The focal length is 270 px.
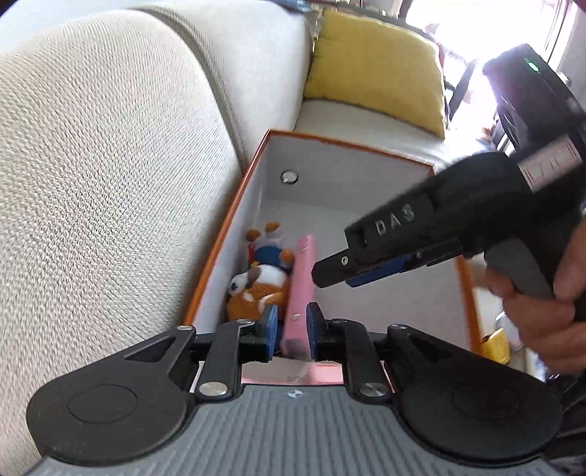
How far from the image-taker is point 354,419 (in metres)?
0.054

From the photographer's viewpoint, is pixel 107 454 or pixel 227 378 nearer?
pixel 107 454

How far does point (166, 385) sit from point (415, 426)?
2.47 inches

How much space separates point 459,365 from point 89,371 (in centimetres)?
11.1

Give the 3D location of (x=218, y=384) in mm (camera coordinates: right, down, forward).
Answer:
(-19, 36, 66)

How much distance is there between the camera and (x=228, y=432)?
50 mm

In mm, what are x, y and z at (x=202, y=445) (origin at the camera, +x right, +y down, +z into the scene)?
(-18, 41, 46)

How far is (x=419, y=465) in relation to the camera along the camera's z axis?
3.8 centimetres

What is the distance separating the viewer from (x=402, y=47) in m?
0.640

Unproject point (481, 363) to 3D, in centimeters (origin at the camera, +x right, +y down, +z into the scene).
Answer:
(5.8, 3.3, 6.3)

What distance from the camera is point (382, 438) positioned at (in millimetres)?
47

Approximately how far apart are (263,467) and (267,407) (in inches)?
0.68

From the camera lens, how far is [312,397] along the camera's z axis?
6.2 centimetres

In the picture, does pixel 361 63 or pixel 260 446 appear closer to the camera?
pixel 260 446

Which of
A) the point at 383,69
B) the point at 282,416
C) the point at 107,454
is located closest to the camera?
the point at 107,454

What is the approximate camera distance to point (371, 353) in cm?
7.9

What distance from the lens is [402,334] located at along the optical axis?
0.087 metres

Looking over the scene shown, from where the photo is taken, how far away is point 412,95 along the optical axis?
2.196ft

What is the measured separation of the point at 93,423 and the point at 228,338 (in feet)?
0.179

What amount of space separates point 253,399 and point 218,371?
0.015m

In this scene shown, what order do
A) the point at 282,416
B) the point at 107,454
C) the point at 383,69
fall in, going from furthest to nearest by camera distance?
the point at 383,69 > the point at 282,416 > the point at 107,454

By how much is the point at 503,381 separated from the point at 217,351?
0.289 ft

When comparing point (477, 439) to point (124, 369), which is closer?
point (477, 439)
